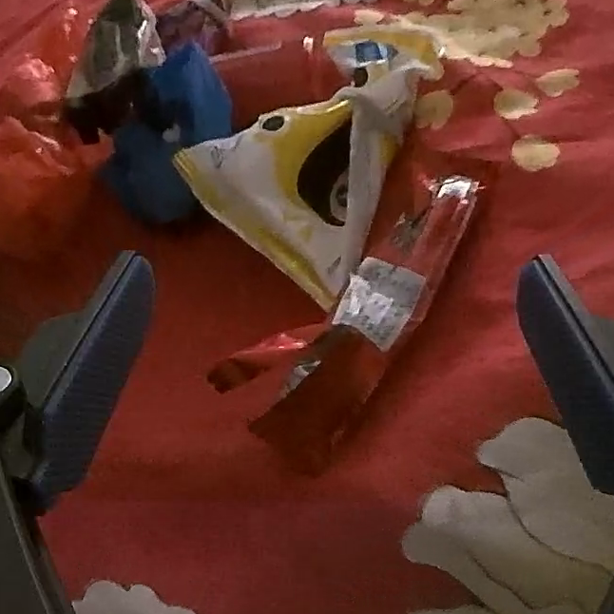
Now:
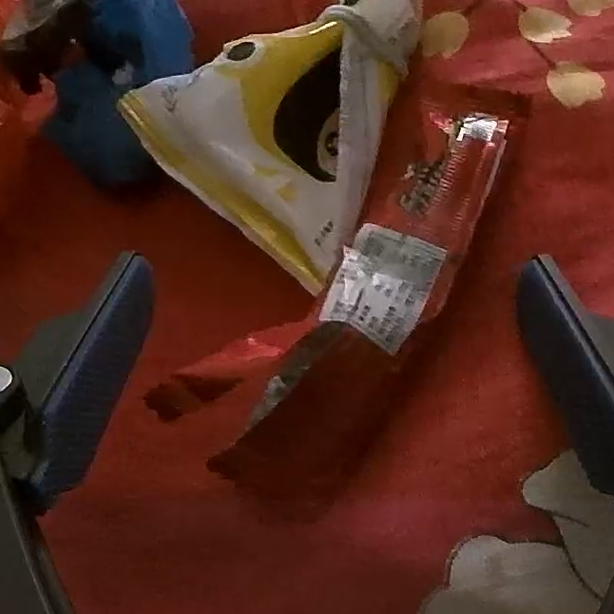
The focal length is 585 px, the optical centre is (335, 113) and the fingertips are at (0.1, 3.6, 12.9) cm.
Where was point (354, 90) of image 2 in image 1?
[360, 155]
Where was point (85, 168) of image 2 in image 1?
[135, 207]
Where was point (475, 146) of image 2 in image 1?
[452, 202]
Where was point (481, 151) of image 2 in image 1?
[456, 205]
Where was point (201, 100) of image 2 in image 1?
[241, 160]
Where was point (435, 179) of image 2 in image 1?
[420, 225]
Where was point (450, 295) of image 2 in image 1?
[429, 311]
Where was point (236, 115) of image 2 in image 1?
[268, 173]
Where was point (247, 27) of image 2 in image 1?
[274, 98]
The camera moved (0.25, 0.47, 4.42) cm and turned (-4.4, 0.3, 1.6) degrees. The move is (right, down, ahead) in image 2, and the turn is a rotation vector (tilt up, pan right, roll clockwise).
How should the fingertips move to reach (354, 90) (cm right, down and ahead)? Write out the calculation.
Same point in image 1: (360, 155)
Lens distortion: small
Corrected for the turn = (360, 155) rotated by (4.4, -0.3, -1.6) degrees = (357, 109)
Shift in y = 109 − 90 = 19 px
Pixels from centre = 109 − 113 = -4 px
Depth = (focal length × move down − pixels from centre × move ahead) / shift = (585 × 0.47 − (-4) × 4.42) / 19 = (274.95 − (-17.68)) / 19 = 292.63 / 19 = 15.4 cm
Right of the camera = (x − centre x) × depth / focal length = (354 − 335) × 15.4 / 585 = 0.5 cm
Down from the camera = (y − centre y) × depth / focal length = (90 − 113) × 15.4 / 585 = -0.6 cm
Offset = (right, down, depth) − fingertips = (0.5, -0.6, 15.4) − (0.1, 3.6, 12.9) = (0.4, -4.2, 2.5) cm
Is that point where the fingertips would close? no
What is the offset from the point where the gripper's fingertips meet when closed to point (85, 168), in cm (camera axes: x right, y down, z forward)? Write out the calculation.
Same point in image 1: (135, 207)
Lens distortion: too large to triangulate
Depth by eye ≈ 17.2 cm
Right of the camera ≈ -7.9 cm
Down from the camera ≈ 1.7 cm
Offset = (right, down, depth) − fingertips = (-7.9, 1.7, 17.2) − (0.1, 3.6, 12.9) = (-8.0, -1.9, 4.3) cm
Is that point where the fingertips would close? no
